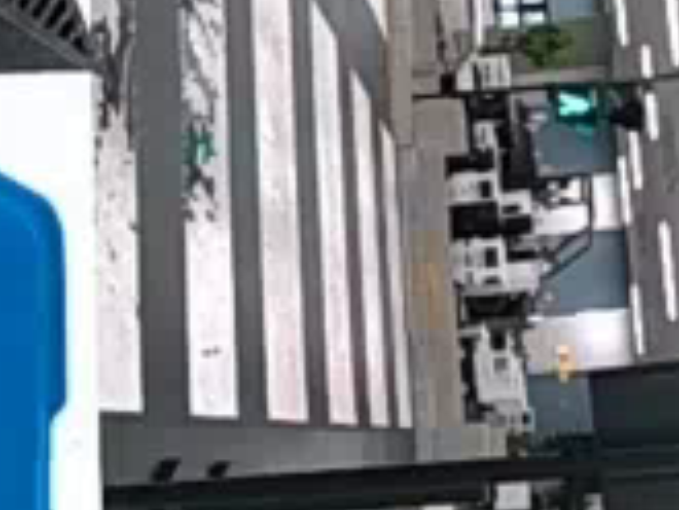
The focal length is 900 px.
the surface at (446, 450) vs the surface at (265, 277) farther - the surface at (446, 450)
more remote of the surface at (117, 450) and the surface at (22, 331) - the surface at (117, 450)
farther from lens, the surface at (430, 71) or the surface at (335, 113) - the surface at (430, 71)
